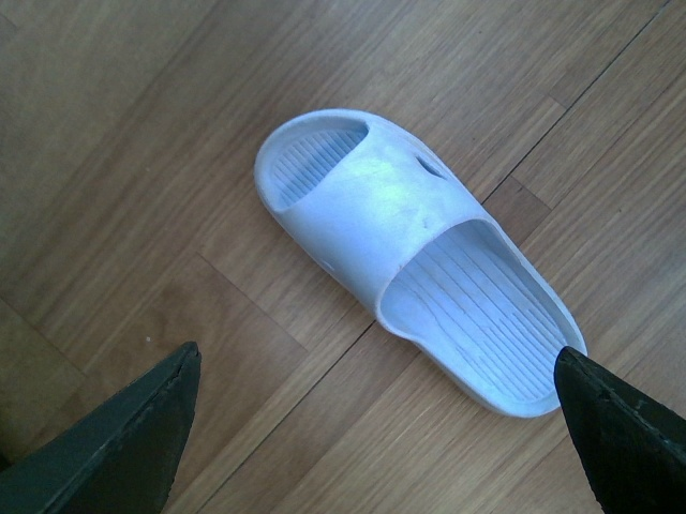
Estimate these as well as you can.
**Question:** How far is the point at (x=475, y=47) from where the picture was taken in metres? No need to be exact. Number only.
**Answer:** 0.28

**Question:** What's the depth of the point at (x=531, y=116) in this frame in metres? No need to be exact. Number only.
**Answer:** 0.27

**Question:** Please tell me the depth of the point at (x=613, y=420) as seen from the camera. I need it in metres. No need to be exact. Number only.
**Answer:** 0.08

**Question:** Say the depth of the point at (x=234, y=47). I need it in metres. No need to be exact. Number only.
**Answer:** 0.29

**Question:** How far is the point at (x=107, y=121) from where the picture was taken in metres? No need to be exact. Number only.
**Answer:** 0.29

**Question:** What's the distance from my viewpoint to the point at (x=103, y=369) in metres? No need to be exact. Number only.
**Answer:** 0.29

